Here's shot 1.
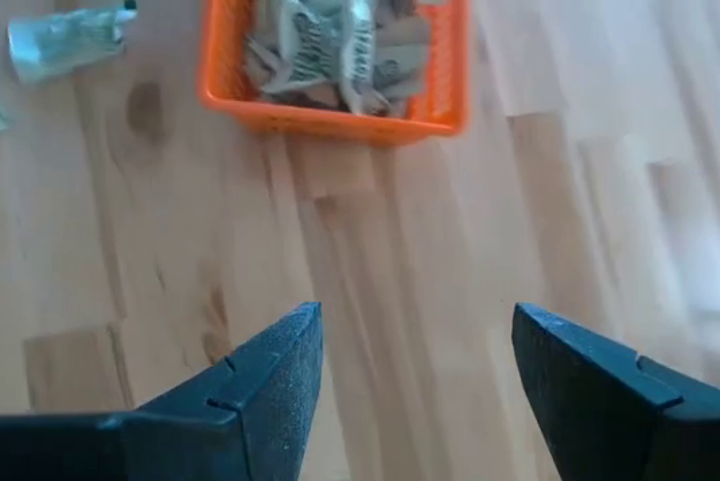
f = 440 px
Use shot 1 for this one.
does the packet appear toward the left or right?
left
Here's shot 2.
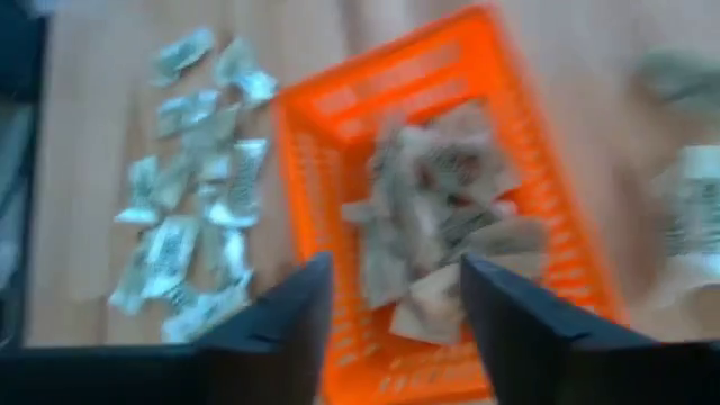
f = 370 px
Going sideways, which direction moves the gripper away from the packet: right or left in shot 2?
right
